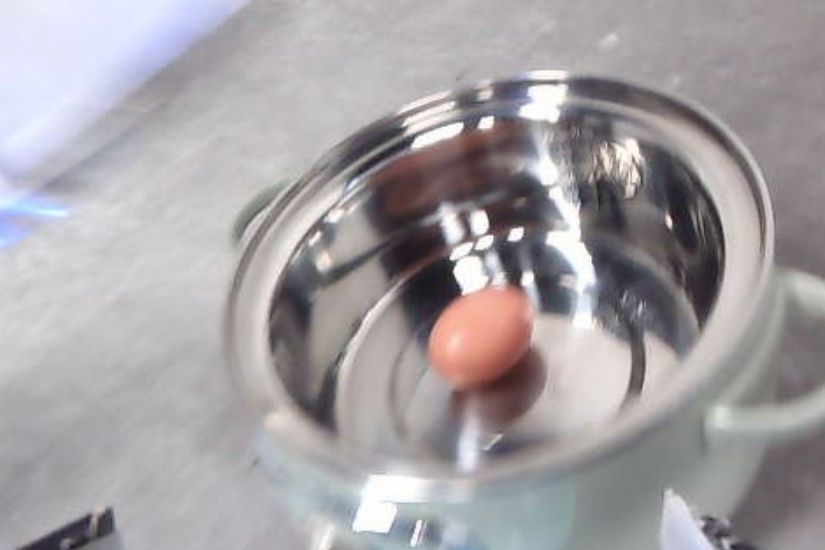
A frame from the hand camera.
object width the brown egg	5cm.
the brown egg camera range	38cm.
